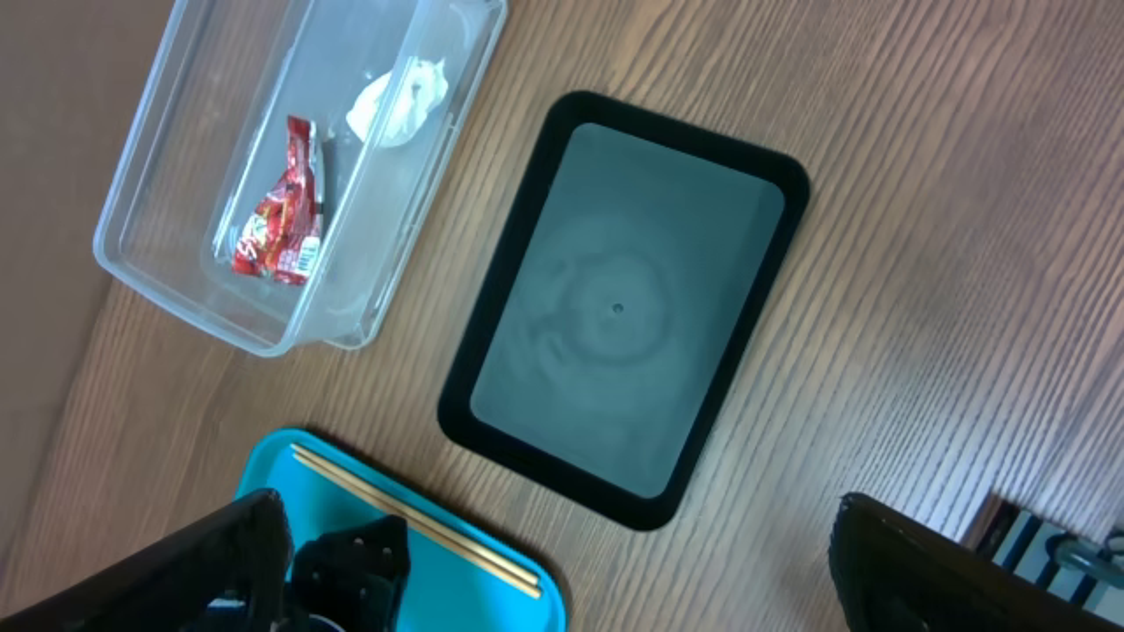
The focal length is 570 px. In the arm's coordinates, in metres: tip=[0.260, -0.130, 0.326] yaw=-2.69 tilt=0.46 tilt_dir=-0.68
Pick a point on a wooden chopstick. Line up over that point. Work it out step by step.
Wooden chopstick: at (466, 546)
Going straight down, the gripper lands at: (654, 355)
Offset right in the picture ≈ -0.147 m
Offset up in the picture ≈ -0.157 m
Picture right, in the arm's axes = (cos(yaw), sin(yaw)) = (cos(-2.69), sin(-2.69)) = (-0.900, -0.436)
Picture up, in the arm's axes = (-sin(yaw), cos(yaw)) = (0.436, -0.900)
Move = offset right · picture right + offset up · picture up = -0.147 · (-0.900, -0.436) + (-0.157) · (0.436, -0.900) = (0.064, 0.205) m
Goal = tip + move = (0.260, -0.130) + (0.064, 0.205) = (0.324, 0.075) m
Length of the move = √(0.064² + 0.205²) = 0.215 m
Already lined up (within 0.02 m)? 0.215 ≥ 0.02, so no
